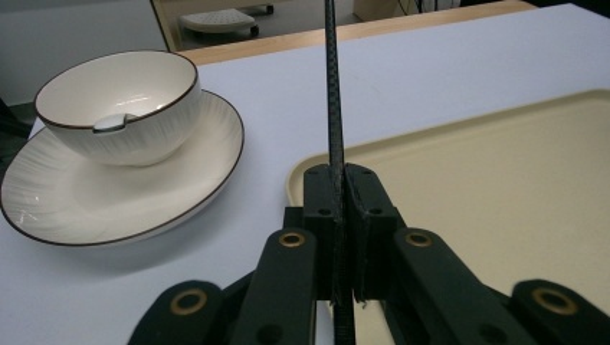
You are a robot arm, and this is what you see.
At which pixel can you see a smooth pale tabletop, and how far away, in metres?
(432,63), 0.396 m

